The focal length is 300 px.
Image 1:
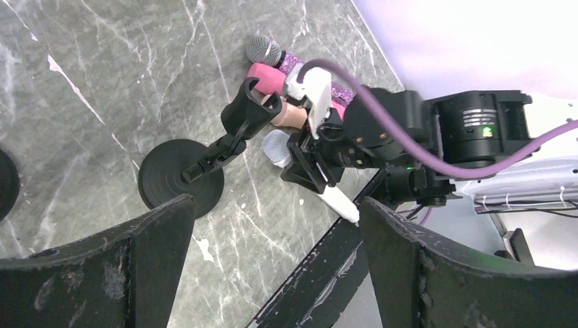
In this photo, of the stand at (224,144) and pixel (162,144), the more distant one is pixel (162,144).
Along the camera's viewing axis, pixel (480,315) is 2.3 inches out.
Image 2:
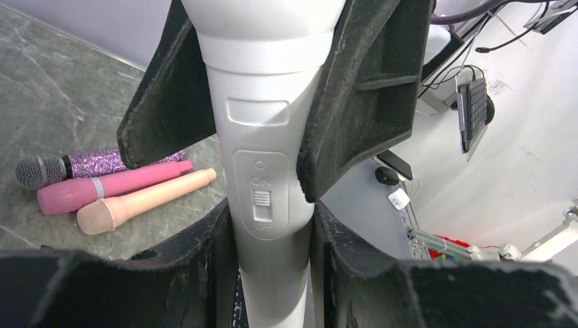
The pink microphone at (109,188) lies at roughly 17.2 inches from the camera.
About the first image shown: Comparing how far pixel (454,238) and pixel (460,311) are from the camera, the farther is pixel (454,238).
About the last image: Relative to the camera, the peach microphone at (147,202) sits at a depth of 18.0 inches.
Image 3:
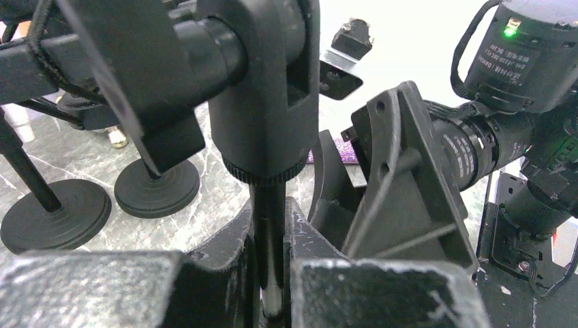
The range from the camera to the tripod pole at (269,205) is 3.6 inches.
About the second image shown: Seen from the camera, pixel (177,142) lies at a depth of 4.2 inches.
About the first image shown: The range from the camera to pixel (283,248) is 18.5 inches.
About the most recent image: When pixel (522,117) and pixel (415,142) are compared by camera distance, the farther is pixel (522,117).
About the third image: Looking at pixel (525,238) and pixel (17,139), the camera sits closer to pixel (17,139).
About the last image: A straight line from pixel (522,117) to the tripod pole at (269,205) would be 8.5 inches long.
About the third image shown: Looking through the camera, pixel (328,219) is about 8.1 inches away.
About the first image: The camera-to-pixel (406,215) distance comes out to 24.9 inches.
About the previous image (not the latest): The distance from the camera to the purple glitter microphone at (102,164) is 17.6 inches.
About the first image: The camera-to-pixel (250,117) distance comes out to 9.8 inches.
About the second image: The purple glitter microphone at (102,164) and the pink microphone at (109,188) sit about 1.6 inches from each other.
